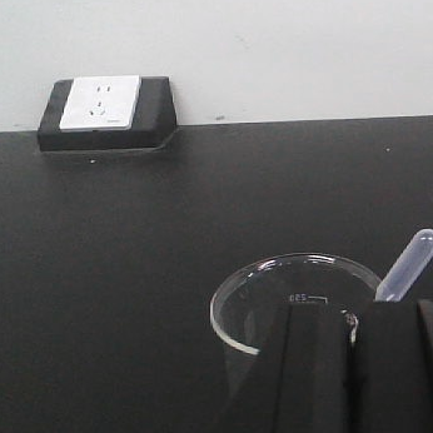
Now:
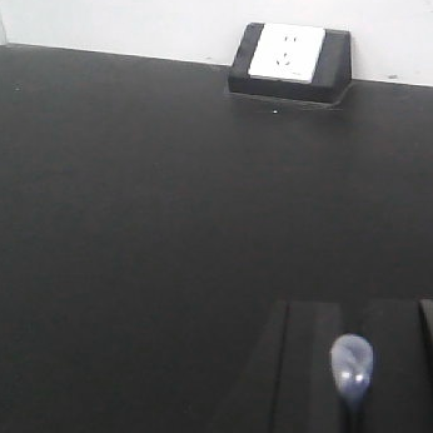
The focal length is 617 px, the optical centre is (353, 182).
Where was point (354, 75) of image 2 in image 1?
[180, 121]
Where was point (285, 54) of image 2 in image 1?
[100, 104]
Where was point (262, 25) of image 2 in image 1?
[71, 81]
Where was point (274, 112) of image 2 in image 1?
[92, 161]
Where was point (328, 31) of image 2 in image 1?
[144, 78]
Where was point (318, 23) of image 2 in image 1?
[132, 71]
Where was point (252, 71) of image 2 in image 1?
[63, 125]
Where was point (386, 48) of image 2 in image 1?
[207, 89]
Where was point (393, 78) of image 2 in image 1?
[221, 119]
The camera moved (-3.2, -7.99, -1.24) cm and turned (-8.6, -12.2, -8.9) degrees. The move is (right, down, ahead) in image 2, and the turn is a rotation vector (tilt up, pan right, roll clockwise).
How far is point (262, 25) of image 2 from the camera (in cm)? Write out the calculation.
Match in image 1: (71, 81)
Lens distortion: small
Without the rotation = (71, 81) rotated by (8.6, 12.2, 8.9) degrees = (235, -39)
Shift in y = -39 - 25 = -64 px
Pixels from centre = -39 - 182 = -221 px
Depth = (focal length · move down - pixels from centre · move ahead) / shift = (617 · (-7.99) - (-221) · (-1.24)) / (-64) = (-4929.83 - 274.04) / (-64) = -5203.87 / (-64) = 81.3 cm
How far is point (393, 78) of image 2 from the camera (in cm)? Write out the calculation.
Match in image 1: (221, 119)
Lens distortion: small
Without the rotation = (221, 119) rotated by (8.6, 12.2, 8.9) degrees = (371, 16)
Shift in y = 16 - 78 = -62 px
Pixels from centre = 16 - 182 = -166 px
Depth = (focal length · move down - pixels from centre · move ahead) / shift = (617 · (-7.99) - (-166) · (-1.24)) / (-62) = (-4929.83 - 205.84) / (-62) = -5135.67 / (-62) = 82.8 cm
